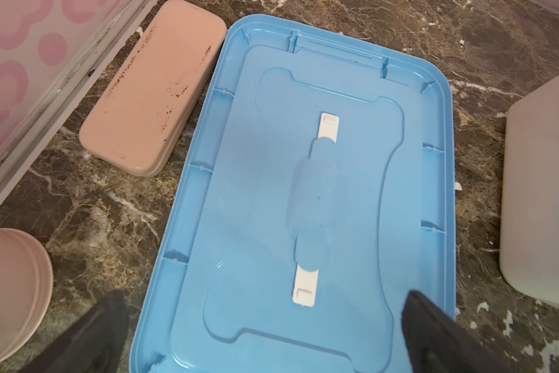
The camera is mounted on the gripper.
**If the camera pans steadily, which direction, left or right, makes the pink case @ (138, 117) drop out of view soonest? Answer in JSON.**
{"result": "right"}

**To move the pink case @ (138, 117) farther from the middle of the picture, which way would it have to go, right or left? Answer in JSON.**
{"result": "left"}

